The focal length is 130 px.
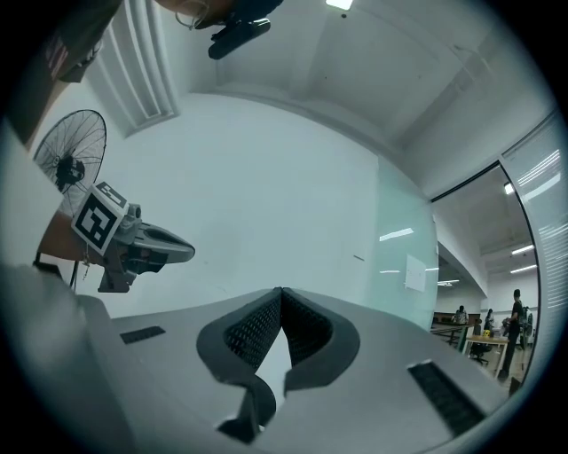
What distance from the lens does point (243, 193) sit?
741 millimetres

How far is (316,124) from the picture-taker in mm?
1110

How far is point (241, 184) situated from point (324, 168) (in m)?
0.596

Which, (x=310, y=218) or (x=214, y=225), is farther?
(x=310, y=218)

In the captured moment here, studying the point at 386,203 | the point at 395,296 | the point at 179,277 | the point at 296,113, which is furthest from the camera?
the point at 296,113

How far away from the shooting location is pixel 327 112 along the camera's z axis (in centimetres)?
147.3

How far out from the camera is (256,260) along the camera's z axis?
2.109 feet

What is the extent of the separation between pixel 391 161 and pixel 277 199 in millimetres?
1808

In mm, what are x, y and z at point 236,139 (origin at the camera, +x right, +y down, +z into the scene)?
(-355, -626, 868)

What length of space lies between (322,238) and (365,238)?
1.034 ft

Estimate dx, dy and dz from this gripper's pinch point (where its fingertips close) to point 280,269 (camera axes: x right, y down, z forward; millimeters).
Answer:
(-16, 172, 544)

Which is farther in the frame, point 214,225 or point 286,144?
point 286,144

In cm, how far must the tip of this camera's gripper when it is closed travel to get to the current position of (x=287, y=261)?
58.0

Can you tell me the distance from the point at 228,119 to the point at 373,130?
1.953 metres

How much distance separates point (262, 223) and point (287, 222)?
136 millimetres

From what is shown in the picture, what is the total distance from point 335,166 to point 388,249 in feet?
2.385

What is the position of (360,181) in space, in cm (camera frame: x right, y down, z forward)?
(60.4, -34.1, 95.8)

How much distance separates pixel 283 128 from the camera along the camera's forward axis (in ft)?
3.279

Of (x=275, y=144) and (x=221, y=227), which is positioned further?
(x=275, y=144)

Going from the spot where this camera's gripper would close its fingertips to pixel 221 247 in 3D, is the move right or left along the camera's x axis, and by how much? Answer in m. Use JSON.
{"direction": "left", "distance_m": 0.307}

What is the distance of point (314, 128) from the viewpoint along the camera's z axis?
108.0 centimetres

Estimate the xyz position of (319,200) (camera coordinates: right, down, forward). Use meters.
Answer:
(0.215, -0.146, 0.818)

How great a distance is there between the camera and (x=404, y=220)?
889 millimetres

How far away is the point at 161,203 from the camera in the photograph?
24.61 inches

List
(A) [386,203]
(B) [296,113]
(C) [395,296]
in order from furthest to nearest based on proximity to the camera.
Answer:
(B) [296,113] → (A) [386,203] → (C) [395,296]

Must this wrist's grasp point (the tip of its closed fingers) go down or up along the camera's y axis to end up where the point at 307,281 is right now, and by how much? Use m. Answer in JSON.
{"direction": "down", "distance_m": 0.243}

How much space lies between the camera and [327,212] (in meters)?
0.804
